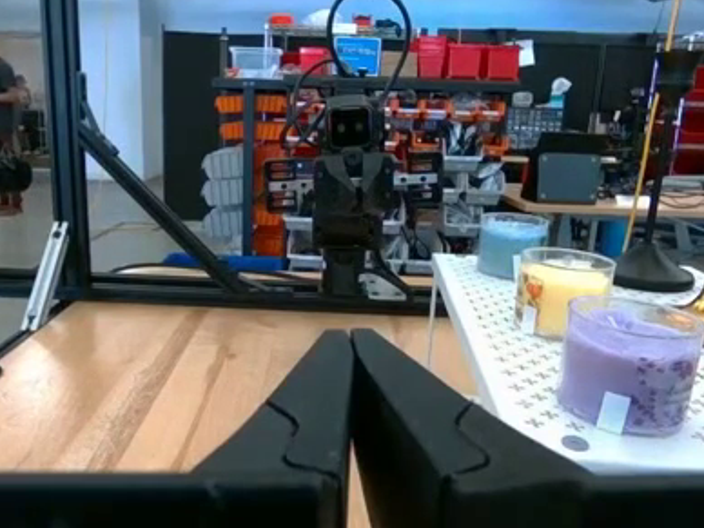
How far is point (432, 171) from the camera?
2395 millimetres

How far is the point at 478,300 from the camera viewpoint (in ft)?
1.390

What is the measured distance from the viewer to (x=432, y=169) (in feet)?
7.862

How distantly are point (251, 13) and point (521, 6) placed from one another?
2.135 meters

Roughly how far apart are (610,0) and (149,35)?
3663 mm

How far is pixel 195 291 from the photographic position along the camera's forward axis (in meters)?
0.774

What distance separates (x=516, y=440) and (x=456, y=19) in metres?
5.049

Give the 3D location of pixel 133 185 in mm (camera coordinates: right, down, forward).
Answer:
(-284, -101, 731)

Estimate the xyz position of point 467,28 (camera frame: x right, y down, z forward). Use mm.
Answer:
(890, -1857, 4684)

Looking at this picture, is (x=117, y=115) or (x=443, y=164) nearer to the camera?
(x=443, y=164)

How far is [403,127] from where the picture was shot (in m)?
2.397

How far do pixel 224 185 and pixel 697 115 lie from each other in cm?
292.0

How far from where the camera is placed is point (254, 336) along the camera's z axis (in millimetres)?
688

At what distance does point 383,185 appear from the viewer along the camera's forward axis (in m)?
0.622

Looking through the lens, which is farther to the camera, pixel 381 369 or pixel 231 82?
pixel 231 82

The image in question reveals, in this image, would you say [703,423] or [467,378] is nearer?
[703,423]

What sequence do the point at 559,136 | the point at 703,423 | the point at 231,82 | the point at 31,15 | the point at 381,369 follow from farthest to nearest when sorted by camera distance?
the point at 31,15 → the point at 231,82 → the point at 559,136 → the point at 703,423 → the point at 381,369

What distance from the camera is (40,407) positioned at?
0.495 m

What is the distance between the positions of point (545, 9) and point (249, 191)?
3.200 m

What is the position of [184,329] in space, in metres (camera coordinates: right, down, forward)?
(-0.204, 0.079, 0.693)

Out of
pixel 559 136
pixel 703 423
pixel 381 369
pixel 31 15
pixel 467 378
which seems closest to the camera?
pixel 381 369

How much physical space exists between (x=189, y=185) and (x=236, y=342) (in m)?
3.745

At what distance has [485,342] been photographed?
1.152 ft
